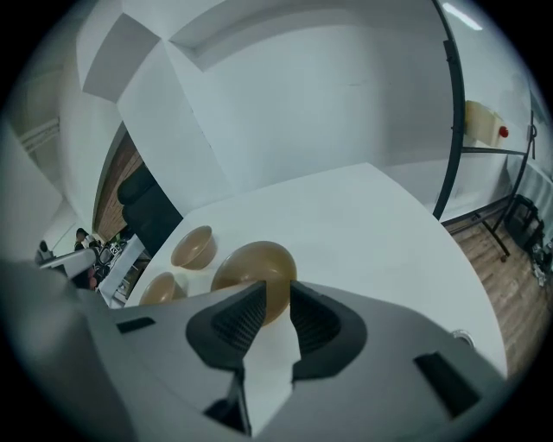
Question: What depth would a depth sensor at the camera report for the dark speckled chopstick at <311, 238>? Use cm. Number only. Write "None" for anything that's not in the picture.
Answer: None

Question: At which pixel can you see a bowl, and how far away, in cm? Write "None" for anything that's not in the picture.
Answer: <251, 268>, 16.1 cm

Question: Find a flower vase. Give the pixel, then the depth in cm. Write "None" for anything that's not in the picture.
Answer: None

